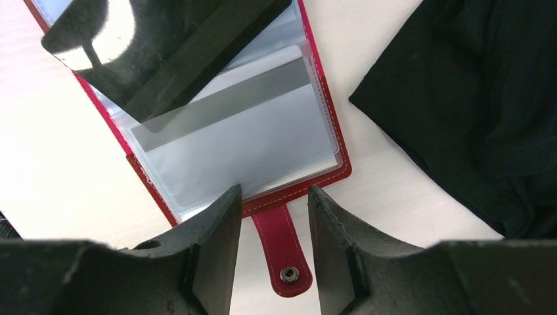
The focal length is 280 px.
- jaw tips to the black cloth at (455,92) forward along the gripper's pointing direction: 0.038m
- claw tip to the red card holder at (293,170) distance: 0.015m
- left/right shift for the black cloth at (455,92): 0.095m to the right
